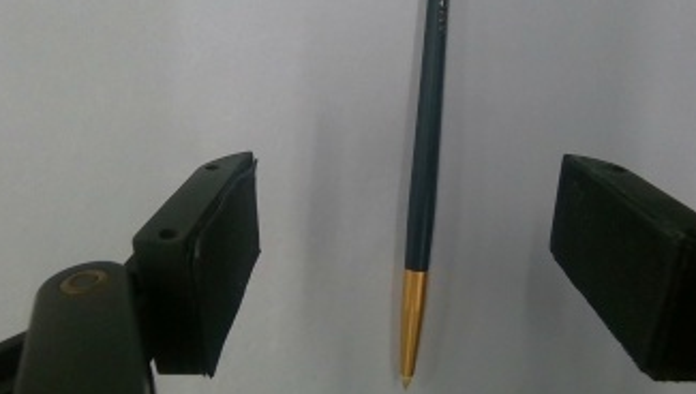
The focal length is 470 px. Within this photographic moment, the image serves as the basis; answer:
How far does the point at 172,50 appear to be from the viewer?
14.5cm

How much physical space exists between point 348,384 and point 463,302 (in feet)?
0.159

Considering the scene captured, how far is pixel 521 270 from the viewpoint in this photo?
0.153 meters

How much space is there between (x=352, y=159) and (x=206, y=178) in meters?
0.064

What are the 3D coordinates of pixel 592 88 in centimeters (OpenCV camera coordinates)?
(7.6, -3.4, 14.2)

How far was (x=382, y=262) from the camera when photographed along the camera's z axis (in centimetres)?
15.4

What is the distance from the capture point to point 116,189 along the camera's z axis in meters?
0.153

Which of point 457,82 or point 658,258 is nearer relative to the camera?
point 658,258

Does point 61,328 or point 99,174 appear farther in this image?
point 99,174

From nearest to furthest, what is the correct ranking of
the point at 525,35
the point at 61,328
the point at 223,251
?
the point at 61,328, the point at 223,251, the point at 525,35

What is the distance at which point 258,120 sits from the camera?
0.147m

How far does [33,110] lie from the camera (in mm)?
149

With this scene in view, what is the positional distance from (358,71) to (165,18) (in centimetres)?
6.2

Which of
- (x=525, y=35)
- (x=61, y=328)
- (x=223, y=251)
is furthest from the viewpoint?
(x=525, y=35)

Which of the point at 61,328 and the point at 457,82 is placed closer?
the point at 61,328

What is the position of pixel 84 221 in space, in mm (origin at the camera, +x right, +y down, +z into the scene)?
(-87, 8, 155)

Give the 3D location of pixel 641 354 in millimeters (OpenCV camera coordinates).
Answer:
(48, 26, 76)

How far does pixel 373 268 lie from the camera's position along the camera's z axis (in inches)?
6.07

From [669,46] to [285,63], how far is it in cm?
11.9

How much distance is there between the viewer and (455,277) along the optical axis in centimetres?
15.4

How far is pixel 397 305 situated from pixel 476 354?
0.106 feet

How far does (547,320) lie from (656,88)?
82mm

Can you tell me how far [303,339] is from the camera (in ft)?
0.522
